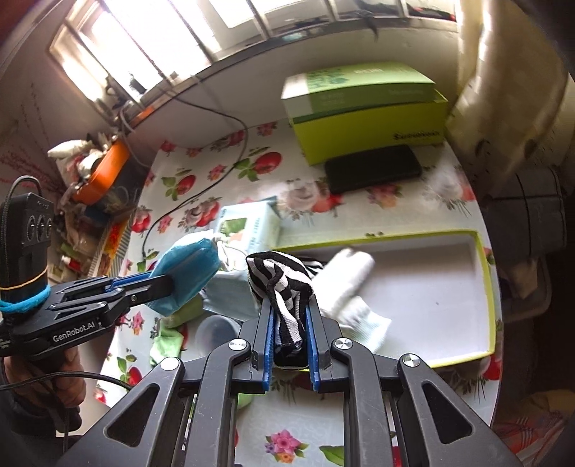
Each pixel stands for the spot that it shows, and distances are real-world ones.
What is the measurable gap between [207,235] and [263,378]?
4.73 inches

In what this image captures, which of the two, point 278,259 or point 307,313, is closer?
point 307,313

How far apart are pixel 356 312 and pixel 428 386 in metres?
0.172

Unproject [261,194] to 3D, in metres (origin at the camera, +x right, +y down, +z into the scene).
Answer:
(-0.048, -0.094, 0.407)

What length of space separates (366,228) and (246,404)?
29.3 centimetres

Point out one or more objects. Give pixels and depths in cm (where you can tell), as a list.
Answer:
- tray (482,287)
- striped sock (284,287): 10.9 cm

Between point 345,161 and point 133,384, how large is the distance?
0.631m

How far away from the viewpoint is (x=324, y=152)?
1.199 ft

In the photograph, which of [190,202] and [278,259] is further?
[190,202]

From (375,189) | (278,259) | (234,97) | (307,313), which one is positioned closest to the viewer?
(307,313)

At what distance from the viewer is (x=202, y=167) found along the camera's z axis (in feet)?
1.792

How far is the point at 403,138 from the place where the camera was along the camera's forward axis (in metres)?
0.317

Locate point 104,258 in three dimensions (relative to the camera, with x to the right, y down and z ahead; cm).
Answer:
(-65.7, 5.2, 59.2)

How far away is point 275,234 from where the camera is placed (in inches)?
12.73

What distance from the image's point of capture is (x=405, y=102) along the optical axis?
255 mm

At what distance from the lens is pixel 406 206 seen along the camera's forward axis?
0.947ft

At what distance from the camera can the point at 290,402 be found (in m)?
0.228

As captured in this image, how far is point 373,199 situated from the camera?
31.5 centimetres
